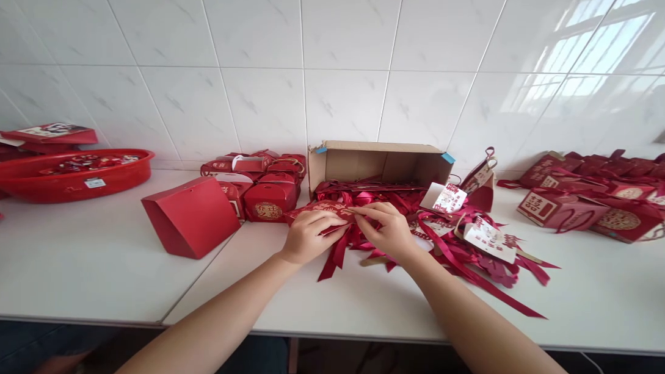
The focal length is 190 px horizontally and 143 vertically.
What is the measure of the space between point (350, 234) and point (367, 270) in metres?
0.091

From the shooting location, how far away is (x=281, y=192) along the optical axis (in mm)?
421

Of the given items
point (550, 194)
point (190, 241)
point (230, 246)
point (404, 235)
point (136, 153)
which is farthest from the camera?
point (136, 153)

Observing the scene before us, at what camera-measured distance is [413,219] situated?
447mm

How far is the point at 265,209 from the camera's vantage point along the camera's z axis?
1.427ft

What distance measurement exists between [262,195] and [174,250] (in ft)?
0.634

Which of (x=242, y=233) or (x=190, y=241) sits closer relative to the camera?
(x=190, y=241)

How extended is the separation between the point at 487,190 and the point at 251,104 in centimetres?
77.0

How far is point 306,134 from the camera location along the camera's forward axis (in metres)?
0.677

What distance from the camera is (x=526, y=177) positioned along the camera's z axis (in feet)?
2.425

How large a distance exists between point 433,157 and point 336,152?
27.3 cm

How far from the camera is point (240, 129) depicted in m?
0.678

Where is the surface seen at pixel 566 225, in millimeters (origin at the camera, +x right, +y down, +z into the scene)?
(556, 121, 460)

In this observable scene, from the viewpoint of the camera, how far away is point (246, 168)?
0.583 meters

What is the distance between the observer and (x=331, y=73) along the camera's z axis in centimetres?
55.0

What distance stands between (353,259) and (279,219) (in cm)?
20.1

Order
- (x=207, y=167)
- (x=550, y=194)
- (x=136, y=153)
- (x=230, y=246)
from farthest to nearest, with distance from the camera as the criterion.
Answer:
(x=136, y=153) → (x=207, y=167) → (x=550, y=194) → (x=230, y=246)

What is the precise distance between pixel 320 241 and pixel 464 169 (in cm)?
72.4

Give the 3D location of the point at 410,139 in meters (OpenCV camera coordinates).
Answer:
(0.275, -0.224, 0.666)

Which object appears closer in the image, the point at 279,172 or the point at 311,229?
the point at 311,229

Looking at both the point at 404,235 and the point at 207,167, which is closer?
the point at 404,235

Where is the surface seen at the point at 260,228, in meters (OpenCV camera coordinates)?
(-0.162, 0.123, 0.445)

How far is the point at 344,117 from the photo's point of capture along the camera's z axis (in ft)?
2.067
